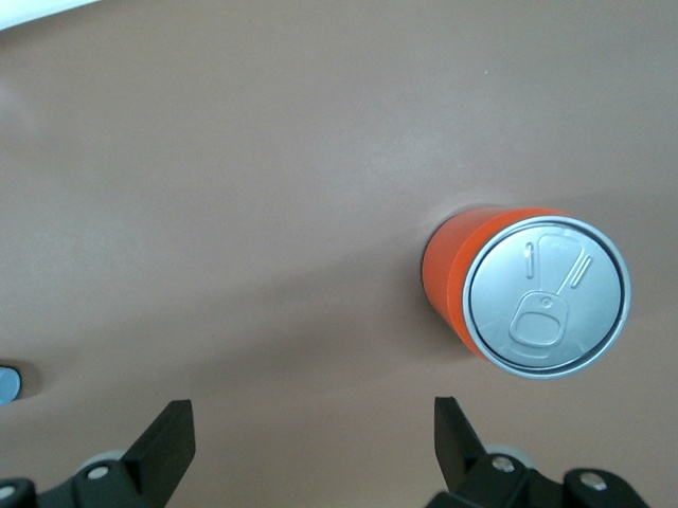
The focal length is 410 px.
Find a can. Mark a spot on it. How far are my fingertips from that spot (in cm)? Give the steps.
Where the fingertips would meet: pixel (314, 404), depth ≈ 16.4 cm
Can: pixel (528, 283), depth ≈ 40.3 cm
Forward = object depth − fingertip depth = 40.3 − 16.4 = 23.9 cm
Right of the fingertips ≈ 19.5 cm
Down from the fingertips ≈ -3.3 cm
Straight-line distance = √(forward² + right² + down²) = √(23.9² + 19.5² + (-3.3)²) = 31.0 cm
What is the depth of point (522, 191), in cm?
58.6
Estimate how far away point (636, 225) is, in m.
0.58
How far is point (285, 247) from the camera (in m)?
0.61
